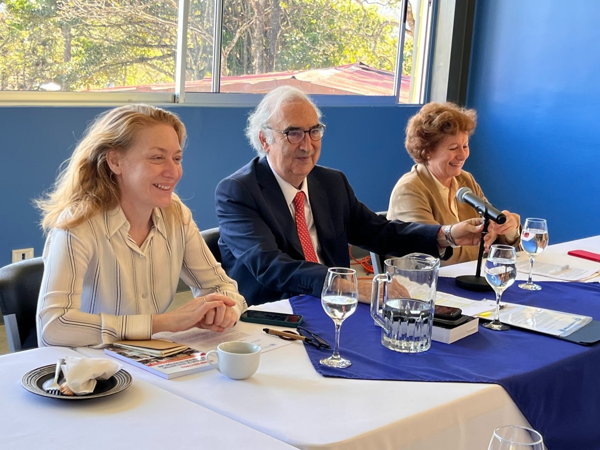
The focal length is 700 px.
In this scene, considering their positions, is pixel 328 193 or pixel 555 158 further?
pixel 555 158

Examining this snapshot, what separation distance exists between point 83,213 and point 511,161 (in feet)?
14.5

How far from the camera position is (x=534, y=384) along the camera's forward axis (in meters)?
1.50

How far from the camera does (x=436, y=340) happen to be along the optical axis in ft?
5.57

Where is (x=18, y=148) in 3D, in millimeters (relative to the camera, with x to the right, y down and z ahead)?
(-1431, -390, 3564)

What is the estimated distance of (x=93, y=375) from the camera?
1.26 meters

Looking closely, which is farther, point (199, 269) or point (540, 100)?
point (540, 100)

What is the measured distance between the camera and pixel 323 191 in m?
2.62

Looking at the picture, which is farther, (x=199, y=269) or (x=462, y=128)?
(x=462, y=128)

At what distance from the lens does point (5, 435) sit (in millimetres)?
1102

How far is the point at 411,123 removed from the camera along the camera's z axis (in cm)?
316

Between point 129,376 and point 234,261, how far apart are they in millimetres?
1138

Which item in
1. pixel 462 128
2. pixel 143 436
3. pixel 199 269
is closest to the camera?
pixel 143 436

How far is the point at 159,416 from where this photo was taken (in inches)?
46.8

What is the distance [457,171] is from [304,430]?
6.87 ft

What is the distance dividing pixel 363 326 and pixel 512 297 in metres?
0.60

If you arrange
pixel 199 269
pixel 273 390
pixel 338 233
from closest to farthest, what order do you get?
pixel 273 390 → pixel 199 269 → pixel 338 233

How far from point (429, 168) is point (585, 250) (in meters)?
0.73

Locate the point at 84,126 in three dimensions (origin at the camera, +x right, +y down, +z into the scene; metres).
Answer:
(-1.18, -0.54, 3.83)

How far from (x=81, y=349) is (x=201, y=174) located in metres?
2.84

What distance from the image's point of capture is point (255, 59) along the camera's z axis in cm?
468

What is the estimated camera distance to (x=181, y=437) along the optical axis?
1.11 m

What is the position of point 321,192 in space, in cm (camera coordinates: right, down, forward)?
(8, -12, 261)
